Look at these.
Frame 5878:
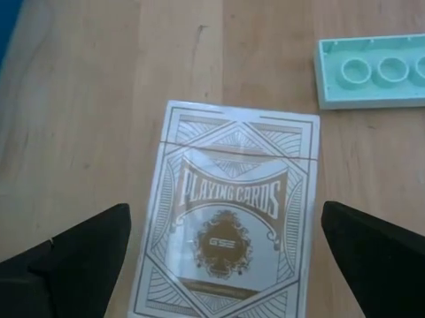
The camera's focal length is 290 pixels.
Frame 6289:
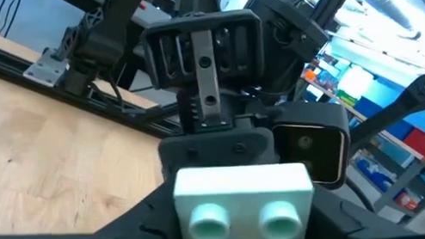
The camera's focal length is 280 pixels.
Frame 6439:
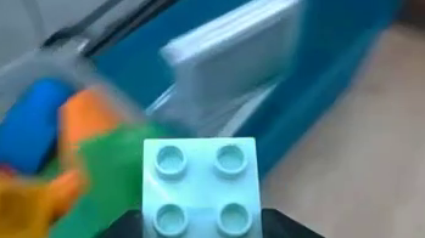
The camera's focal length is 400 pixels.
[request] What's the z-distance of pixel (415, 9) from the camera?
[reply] 377 millimetres
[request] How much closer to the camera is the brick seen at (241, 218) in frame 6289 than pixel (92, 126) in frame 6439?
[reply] 147 millimetres
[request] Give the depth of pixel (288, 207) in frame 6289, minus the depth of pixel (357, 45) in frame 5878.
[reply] -69 millimetres
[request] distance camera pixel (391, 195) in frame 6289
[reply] 2833 millimetres
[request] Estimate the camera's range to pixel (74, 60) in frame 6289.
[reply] 492 millimetres
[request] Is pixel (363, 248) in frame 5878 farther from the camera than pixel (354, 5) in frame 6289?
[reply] no
